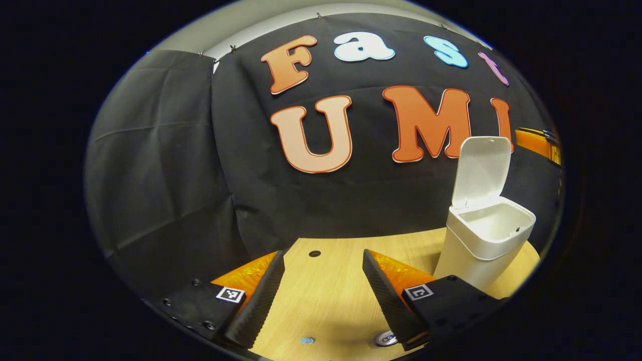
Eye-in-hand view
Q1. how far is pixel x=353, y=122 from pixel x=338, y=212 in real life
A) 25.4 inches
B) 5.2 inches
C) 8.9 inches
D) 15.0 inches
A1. D

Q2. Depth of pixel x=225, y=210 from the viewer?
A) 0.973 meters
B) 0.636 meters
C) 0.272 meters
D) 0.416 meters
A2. B

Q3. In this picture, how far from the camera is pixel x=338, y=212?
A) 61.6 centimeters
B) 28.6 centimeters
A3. A

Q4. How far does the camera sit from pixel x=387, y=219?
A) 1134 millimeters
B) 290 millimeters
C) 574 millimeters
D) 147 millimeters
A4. C

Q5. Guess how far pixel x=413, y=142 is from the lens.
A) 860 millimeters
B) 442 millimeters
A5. B

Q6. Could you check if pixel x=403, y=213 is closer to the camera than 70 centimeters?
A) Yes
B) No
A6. A

